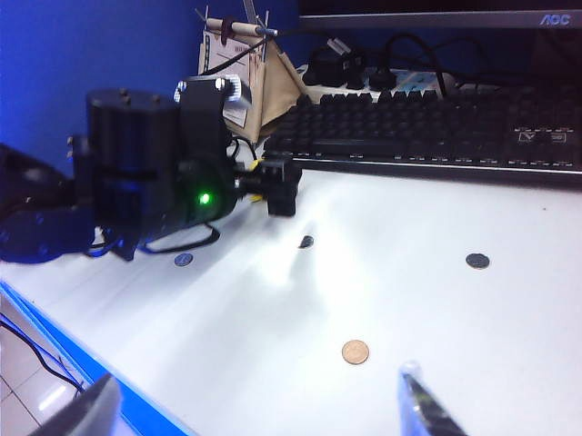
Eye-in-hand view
How far apart sideways are the gripper tips and the coin, and in what direction?
2.0 in right
What is the remaining forward travel for the fingers to reach the coin?
6.0 in
